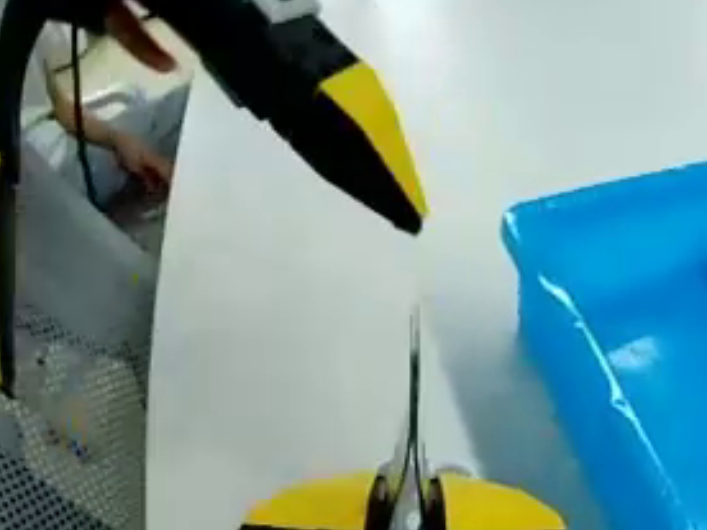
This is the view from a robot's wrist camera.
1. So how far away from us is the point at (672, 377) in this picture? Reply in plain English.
From the viewpoint of this photo, the point at (672, 377) is 0.167 m away.
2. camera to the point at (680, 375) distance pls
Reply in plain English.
Along the camera's viewing axis, the point at (680, 375) is 0.167 m out.
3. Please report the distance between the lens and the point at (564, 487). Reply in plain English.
Measured from the camera, the point at (564, 487) is 0.152 m away.
